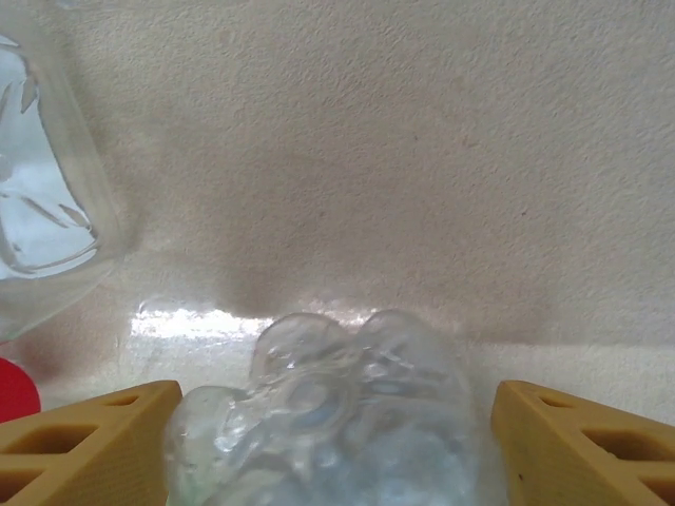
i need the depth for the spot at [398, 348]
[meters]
0.107m
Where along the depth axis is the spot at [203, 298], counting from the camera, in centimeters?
11.2cm
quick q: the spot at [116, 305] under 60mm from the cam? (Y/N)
N
